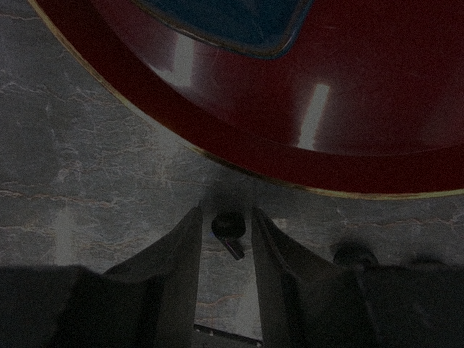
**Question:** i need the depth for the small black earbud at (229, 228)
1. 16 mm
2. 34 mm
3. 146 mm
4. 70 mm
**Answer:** 3. 146 mm

